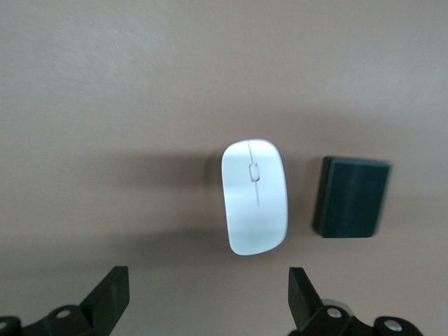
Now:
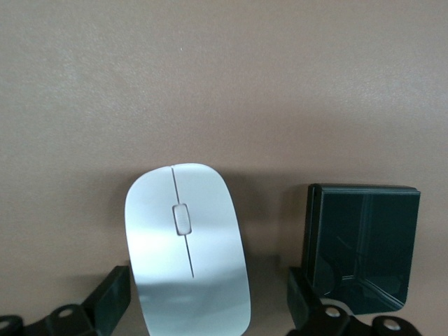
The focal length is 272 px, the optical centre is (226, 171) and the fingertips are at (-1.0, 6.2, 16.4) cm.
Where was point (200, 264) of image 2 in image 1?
[263, 198]
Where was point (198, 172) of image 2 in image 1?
[263, 144]
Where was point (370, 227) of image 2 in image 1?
[359, 186]
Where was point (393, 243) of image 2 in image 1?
[371, 196]
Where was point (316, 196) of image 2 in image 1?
[329, 164]
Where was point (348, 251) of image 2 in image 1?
[345, 200]
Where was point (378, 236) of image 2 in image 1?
[363, 191]
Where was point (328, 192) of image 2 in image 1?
[337, 162]
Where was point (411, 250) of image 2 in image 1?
[380, 201]
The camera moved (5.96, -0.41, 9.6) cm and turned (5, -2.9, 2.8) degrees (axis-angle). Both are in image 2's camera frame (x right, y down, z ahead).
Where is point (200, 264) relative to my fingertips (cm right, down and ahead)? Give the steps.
Match in image 1: (263, 198)
Lens distortion: small
Without the rotation = (263, 198) rotated by (-5, 2.9, -2.8) degrees = (280, 220)
Shift in x = 280 - 200 = 80 px
Pixels from centre = 280 - 226 = 54 px
Depth = (focal length * move right - pixels from centre * move ahead) / shift = (272 * 5.96 - 54 * 9.6) / 80 = (1621.12 - 518.4) / 80 = 1102.72 / 80 = 13.8 cm
Right of the camera = (x - centre x) * depth / focal length = (200 - 226) * 13.8 / 272 = -1.3 cm
Down from the camera = (y - centre y) * depth / focal length = (264 - 171) * 13.8 / 272 = 4.7 cm
From the fingertips = (right, down, depth) - fingertips = (-1.3, 4.7, 13.8) - (-1.0, 6.2, 16.4) = (-0.3, -1.5, -2.6) cm
If I closed now, would that point be between the fingertips? maybe
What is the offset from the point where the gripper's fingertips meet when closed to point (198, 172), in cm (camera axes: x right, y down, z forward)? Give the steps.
Match in image 1: (263, 144)
Lens distortion: small
Without the rotation = (263, 144) rotated by (-5, 2.9, -2.8) degrees = (276, 166)
Shift in x = 276 - 198 = 78 px
Pixels from centre = 276 - 226 = 50 px
Depth = (focal length * move right - pixels from centre * move ahead) / shift = (272 * 5.96 - 50 * 9.6) / 78 = (1621.12 - 480) / 78 = 1141.12 / 78 = 14.6 cm
Right of the camera = (x - centre x) * depth / focal length = (198 - 226) * 14.6 / 272 = -1.5 cm
Down from the camera = (y - centre y) * depth / focal length = (172 - 171) * 14.6 / 272 = 0.1 cm
From the fingertips = (right, down, depth) - fingertips = (-1.5, 0.1, 14.6) - (-1.0, 6.2, 16.4) = (-0.5, -6.1, -1.8) cm
If I closed now, would that point be between the fingertips? no
